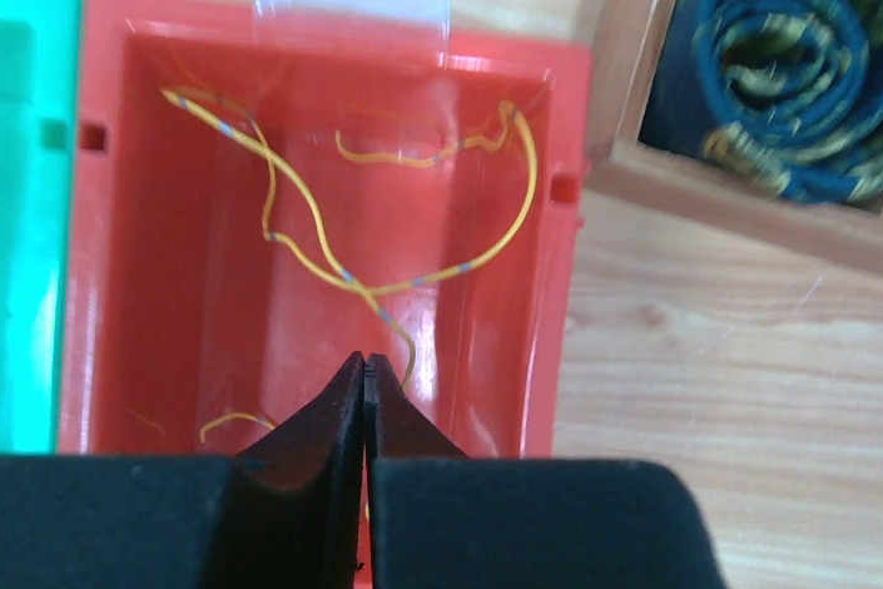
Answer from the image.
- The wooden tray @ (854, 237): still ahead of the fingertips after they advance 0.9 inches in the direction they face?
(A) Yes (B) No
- A
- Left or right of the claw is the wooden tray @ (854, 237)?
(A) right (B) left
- A
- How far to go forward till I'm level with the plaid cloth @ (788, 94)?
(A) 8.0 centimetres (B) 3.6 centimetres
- A
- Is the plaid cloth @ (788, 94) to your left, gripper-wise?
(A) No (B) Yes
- A
